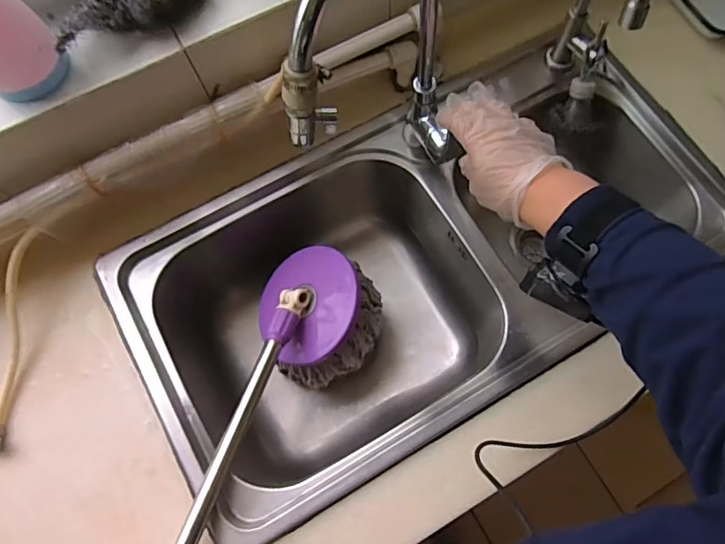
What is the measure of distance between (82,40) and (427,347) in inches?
22.78

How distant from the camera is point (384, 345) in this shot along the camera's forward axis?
806 mm

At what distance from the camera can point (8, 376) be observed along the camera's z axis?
602mm

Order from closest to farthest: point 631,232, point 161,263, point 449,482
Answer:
point 631,232, point 449,482, point 161,263

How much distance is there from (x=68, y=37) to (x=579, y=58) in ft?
1.985

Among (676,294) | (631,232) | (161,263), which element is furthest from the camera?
(161,263)

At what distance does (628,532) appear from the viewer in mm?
262

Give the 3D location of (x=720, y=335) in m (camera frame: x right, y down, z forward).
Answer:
(0.225, 0.040, 0.297)

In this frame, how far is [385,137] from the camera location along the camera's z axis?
71.7 cm

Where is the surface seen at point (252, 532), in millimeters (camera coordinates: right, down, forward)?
(-117, 283, 535)

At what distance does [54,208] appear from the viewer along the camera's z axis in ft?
1.917

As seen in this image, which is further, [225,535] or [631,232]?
[225,535]

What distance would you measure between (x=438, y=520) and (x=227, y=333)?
0.433 meters

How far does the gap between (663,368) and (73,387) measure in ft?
2.040

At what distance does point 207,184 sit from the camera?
0.682m

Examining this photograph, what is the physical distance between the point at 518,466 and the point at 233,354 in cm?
46.0

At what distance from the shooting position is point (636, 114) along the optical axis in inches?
27.01

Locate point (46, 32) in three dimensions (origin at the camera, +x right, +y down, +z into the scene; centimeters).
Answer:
(-30.2, -22.9, 51.1)

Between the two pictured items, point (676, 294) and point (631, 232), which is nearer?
point (676, 294)

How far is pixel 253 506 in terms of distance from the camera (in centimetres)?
54.7

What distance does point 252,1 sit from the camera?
22.55 inches

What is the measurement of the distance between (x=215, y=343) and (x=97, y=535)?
0.291 meters

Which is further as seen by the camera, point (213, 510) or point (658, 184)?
point (658, 184)
